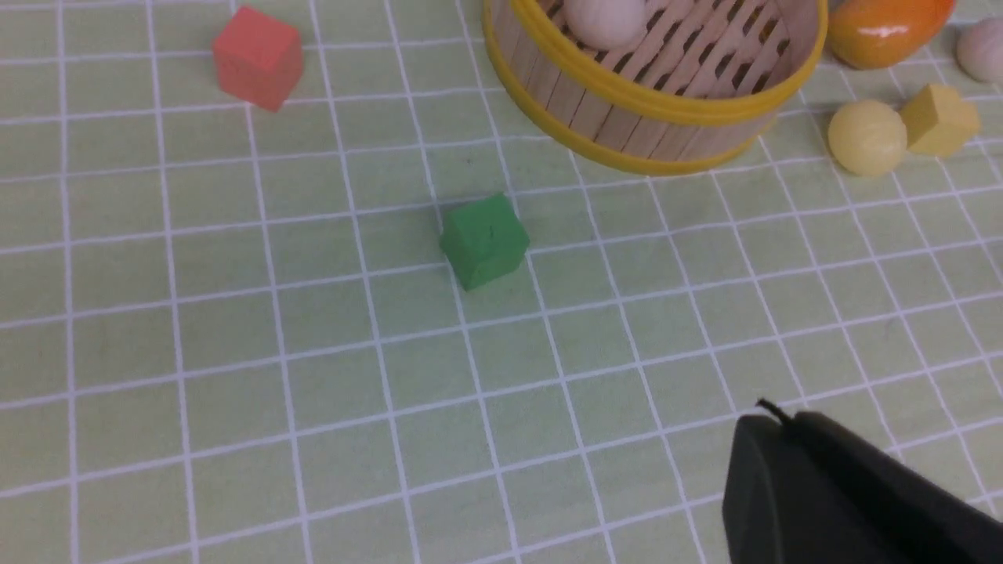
Along the camera's viewing axis, the green block is 38.2 cm out.
The green block measures 4.6 cm across.
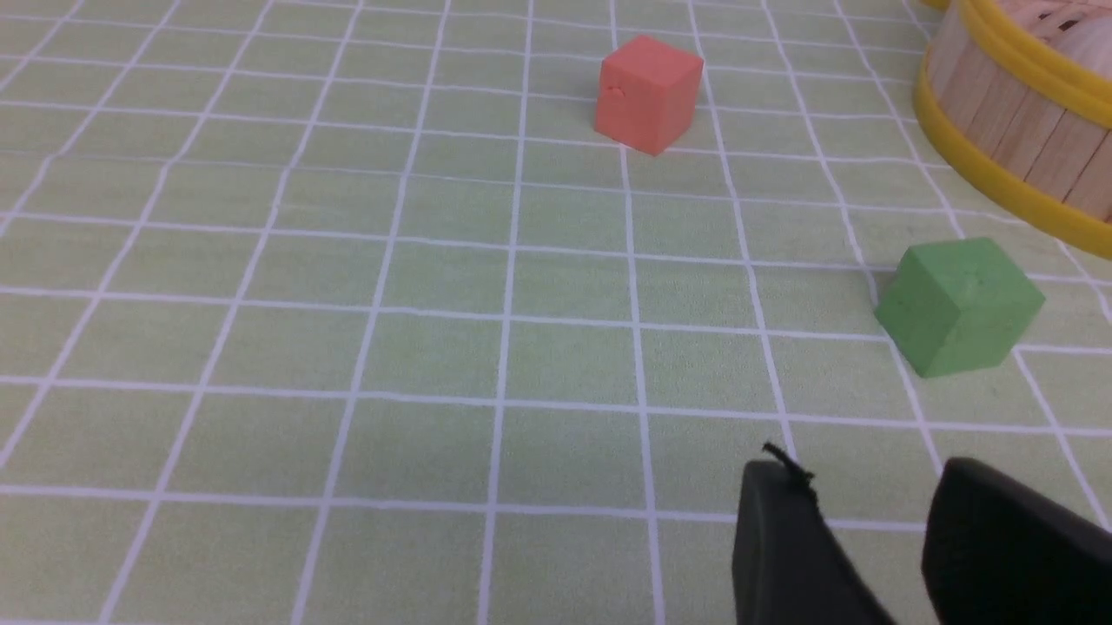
Along the camera's viewing axis, the green block is 26.1 cm out.
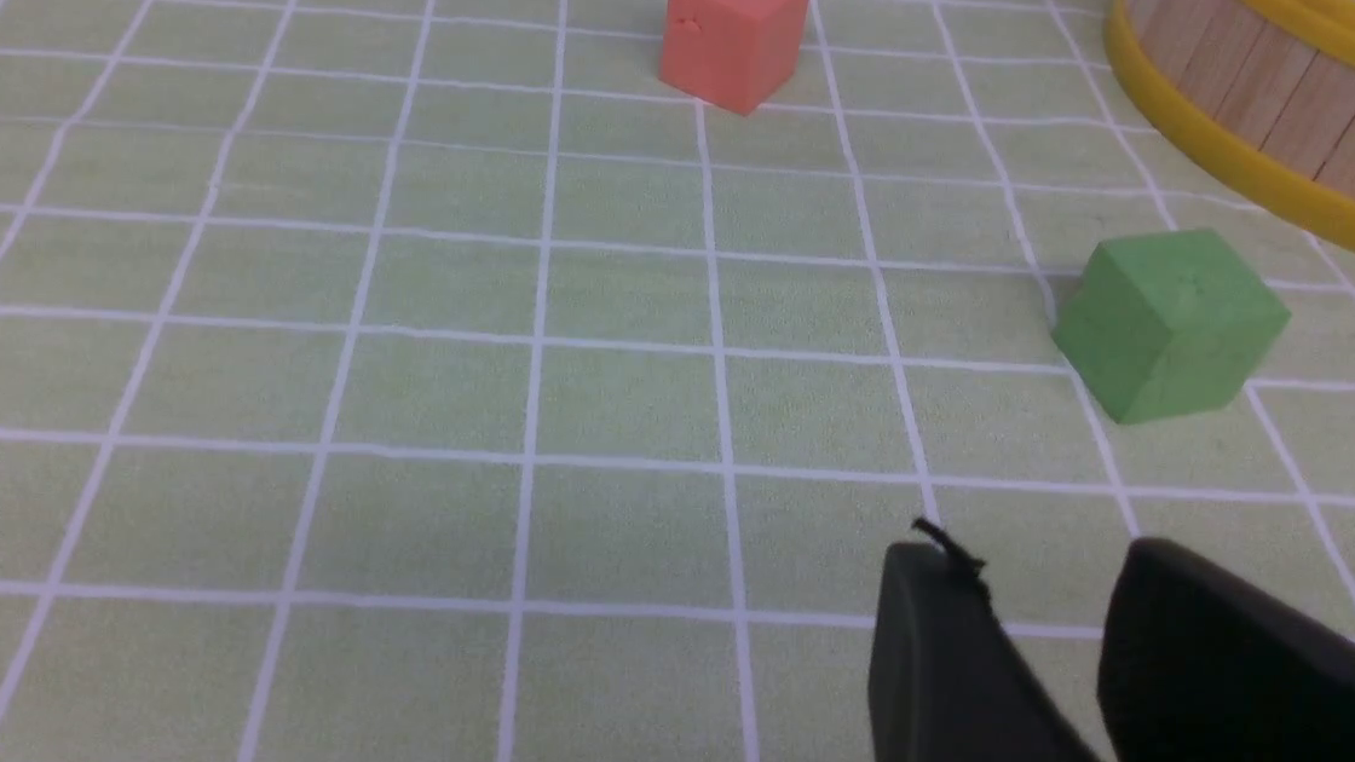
Along the camera's viewing axis, the green block is 26.1 cm out.
